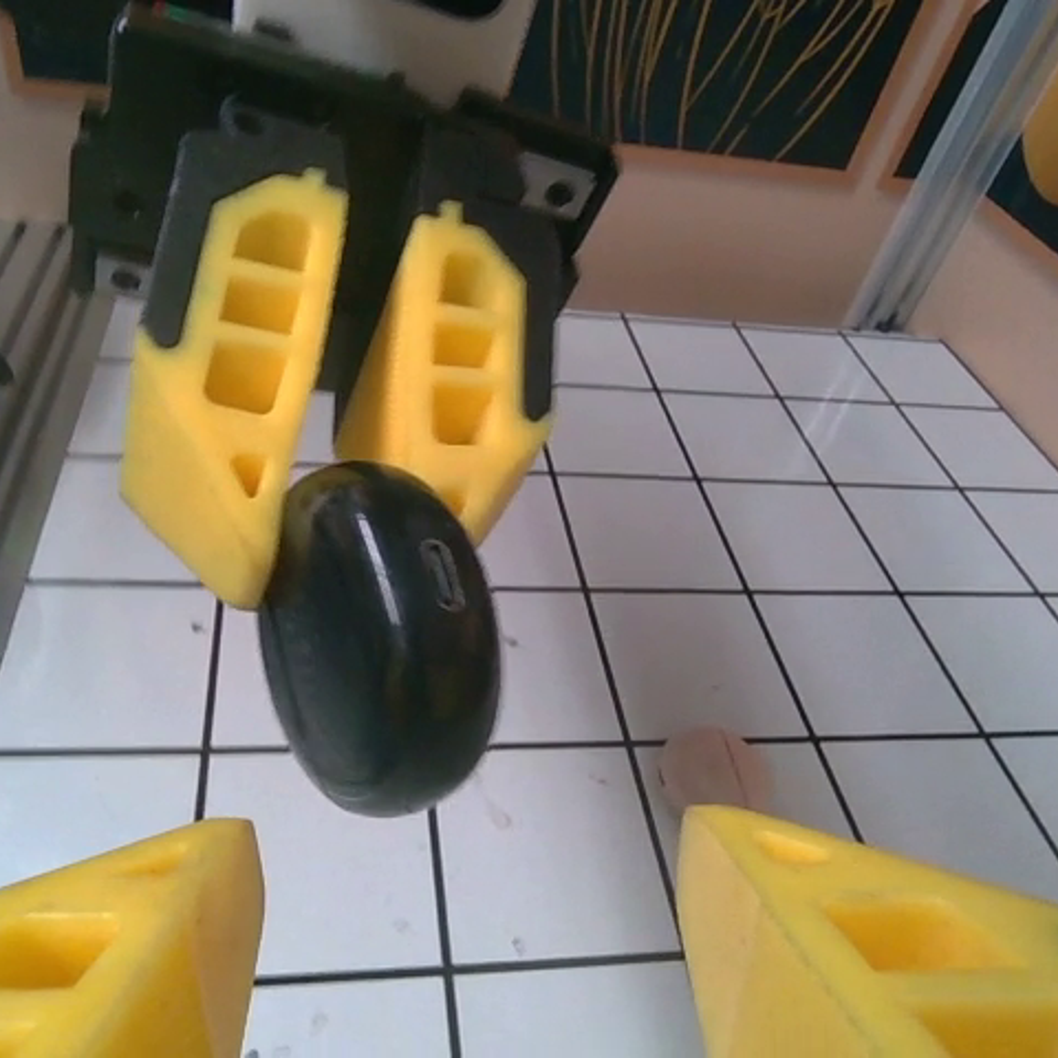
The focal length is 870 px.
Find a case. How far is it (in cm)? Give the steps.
Position in the image: (386, 664)
Edges: (350, 463), (408, 811)
Apparent size = √((408 − 350)² + (811 − 463)²) = 353 px
Actual size ≈ 4.6 cm
Depth = focal length × actual size ÷ apparent size = 870 × 4.6 ÷ 353 = 11.3 cm
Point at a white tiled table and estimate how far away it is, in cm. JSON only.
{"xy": [801, 640], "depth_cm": 48.9}
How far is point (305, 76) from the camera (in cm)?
14.6
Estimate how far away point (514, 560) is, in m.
0.503
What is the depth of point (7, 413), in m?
0.531
